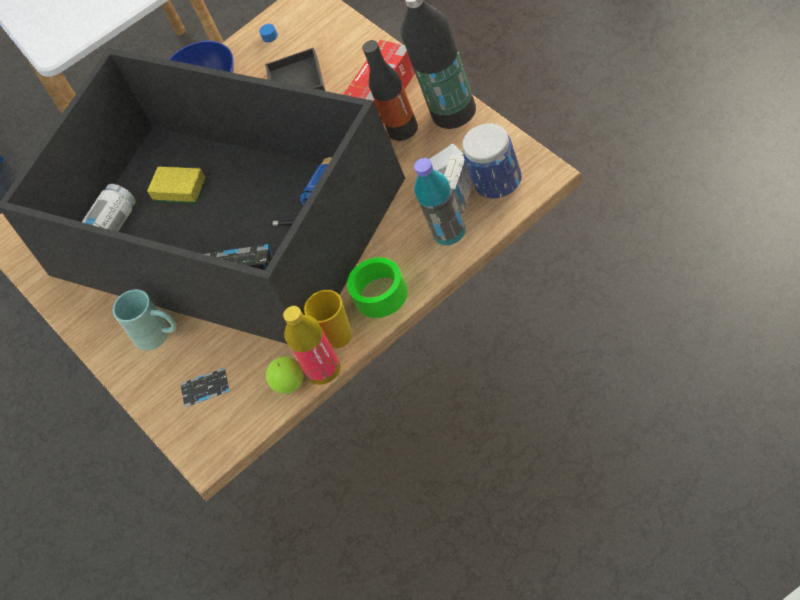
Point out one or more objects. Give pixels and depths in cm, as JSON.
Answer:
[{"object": "bottle", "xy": [389, 95], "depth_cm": 295.7}, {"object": "cup", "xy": [330, 317], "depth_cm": 281.9}]

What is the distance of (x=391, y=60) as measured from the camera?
121.80 inches

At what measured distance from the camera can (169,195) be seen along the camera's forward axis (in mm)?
3099

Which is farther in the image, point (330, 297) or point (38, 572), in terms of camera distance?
point (38, 572)

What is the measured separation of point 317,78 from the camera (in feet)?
10.536

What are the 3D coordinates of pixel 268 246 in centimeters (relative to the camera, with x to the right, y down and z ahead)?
(-24.2, -9.8, 294.3)

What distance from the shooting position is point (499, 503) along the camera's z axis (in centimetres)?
327.4

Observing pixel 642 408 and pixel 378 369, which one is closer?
pixel 642 408

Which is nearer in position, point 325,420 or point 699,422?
point 699,422

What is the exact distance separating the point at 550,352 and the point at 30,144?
5.357 feet

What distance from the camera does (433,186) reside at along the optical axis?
108.88 inches

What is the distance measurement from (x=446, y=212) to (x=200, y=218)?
0.535 metres

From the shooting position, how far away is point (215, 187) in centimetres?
311.3

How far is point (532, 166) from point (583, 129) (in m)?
0.889

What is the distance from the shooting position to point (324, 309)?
2.801 m

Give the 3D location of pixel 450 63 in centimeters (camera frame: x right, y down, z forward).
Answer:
(9.2, -43.1, 291.7)

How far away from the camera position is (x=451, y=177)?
2878 millimetres

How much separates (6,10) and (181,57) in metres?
0.797
